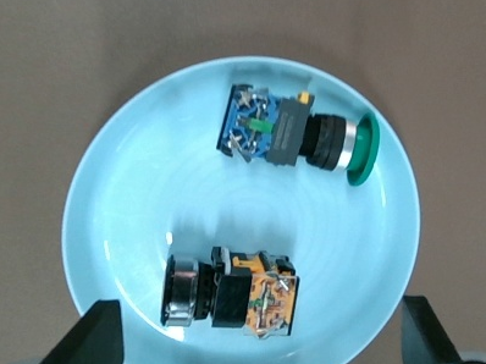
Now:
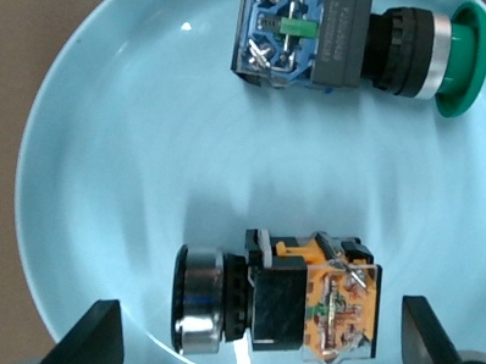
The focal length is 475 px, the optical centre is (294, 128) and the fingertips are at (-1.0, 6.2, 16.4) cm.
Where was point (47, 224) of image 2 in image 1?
[78, 234]
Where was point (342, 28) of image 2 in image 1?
[288, 129]
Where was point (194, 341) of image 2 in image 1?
[175, 318]
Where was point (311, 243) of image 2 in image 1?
[256, 258]
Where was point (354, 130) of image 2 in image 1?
[291, 186]
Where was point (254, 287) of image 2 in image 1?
[217, 286]
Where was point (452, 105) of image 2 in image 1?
[356, 178]
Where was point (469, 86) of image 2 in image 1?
[365, 166]
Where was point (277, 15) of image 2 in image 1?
[249, 117]
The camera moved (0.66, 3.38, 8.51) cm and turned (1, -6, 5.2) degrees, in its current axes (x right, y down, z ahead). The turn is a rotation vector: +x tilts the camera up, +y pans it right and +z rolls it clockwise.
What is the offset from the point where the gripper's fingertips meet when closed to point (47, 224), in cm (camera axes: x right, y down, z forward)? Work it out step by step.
Same point in image 1: (78, 234)
Lens distortion: small
Without the rotation = (78, 234) rotated by (-1, 6, -5.2) degrees = (145, 255)
Parallax in x = 145 - 47 = 98 px
Pixels from centre = 145 - 294 = -149 px
Depth = (focal length * move right - pixels from centre * move ahead) / parallax = (475 * 0.66 - (-149) * 8.51) / 98 = (313.5 - (-1267.99)) / 98 = 1581.49 / 98 = 16.1 cm
Right of the camera = (x - centre x) * depth / focal length = (47 - 294) * 16.1 / 475 = -8.4 cm
Down from the camera = (y - centre y) * depth / focal length = (224 - 128) * 16.1 / 475 = 3.3 cm
From the fingertips = (right, down, depth) - fingertips = (-8.4, 3.3, 16.1) - (-1.0, 6.2, 16.4) = (-7.4, -2.9, -0.3) cm
Would the fingertips close on that exact spot? no
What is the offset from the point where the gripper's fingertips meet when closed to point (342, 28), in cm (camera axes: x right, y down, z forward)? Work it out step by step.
Same point in image 1: (288, 129)
Lens distortion: small
Without the rotation = (288, 129) rotated by (-1, 6, -5.2) degrees = (338, 136)
Parallax in y = 136 - 28 = 108 px
Pixels from centre = 136 - 128 = 8 px
Depth = (focal length * move down - pixels from centre * move ahead) / parallax = (475 * 3.38 - 8 * 8.51) / 108 = (1605.5 - 68.08) / 108 = 1537.42 / 108 = 14.2 cm
Right of the camera = (x - centre x) * depth / focal length = (342 - 294) * 14.2 / 475 = 1.4 cm
Down from the camera = (y - centre y) * depth / focal length = (28 - 128) * 14.2 / 475 = -3.0 cm
From the fingertips = (right, down, depth) - fingertips = (1.4, -3.0, 14.2) - (-1.0, 6.2, 16.4) = (2.4, -9.2, -2.2) cm
Would the fingertips close on that exact spot? no
